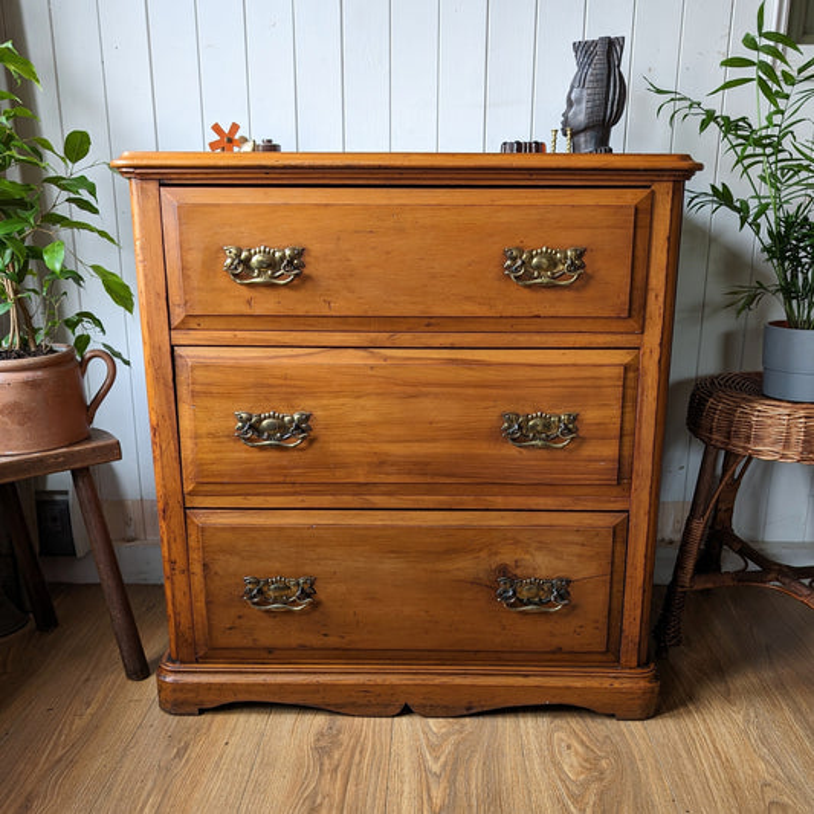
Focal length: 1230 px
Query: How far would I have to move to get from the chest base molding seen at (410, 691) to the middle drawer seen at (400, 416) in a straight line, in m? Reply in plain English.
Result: The distance from the chest base molding seen at (410, 691) to the middle drawer seen at (400, 416) is 0.50 m.
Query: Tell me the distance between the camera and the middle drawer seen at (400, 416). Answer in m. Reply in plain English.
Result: The range from the camera to the middle drawer seen at (400, 416) is 2.05 m.
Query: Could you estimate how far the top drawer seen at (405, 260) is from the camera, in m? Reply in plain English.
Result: Along the camera's viewing axis, the top drawer seen at (405, 260) is 1.98 m out.
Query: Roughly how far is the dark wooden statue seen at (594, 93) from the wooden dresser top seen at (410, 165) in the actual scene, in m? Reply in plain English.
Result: Between the dark wooden statue seen at (594, 93) and the wooden dresser top seen at (410, 165), the distance is 0.41 m.
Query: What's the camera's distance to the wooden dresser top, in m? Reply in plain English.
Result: The wooden dresser top has a depth from the camera of 1.94 m.
